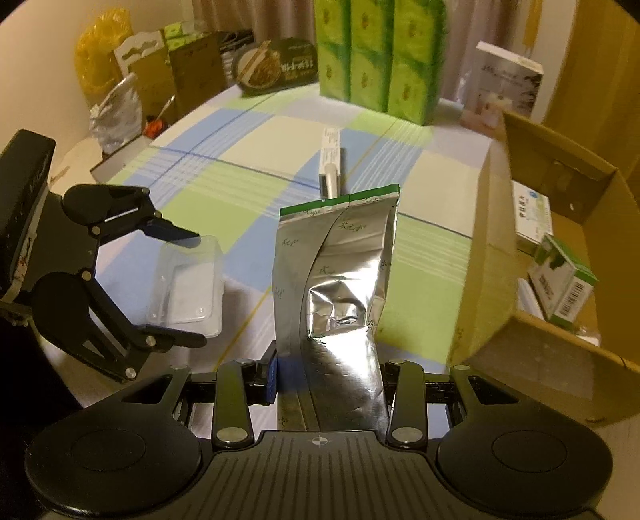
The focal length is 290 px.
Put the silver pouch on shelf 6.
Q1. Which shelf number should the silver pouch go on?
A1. Shelf 6

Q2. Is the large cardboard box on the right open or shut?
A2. The large cardboard box on the right is open.

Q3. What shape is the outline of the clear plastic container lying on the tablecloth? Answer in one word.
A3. Rectangular

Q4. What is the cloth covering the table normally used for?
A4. It is used to protect and decorate the table.

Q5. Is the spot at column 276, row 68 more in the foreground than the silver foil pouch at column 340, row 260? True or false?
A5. False

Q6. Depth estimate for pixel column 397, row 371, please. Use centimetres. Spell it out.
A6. Nine centimetres

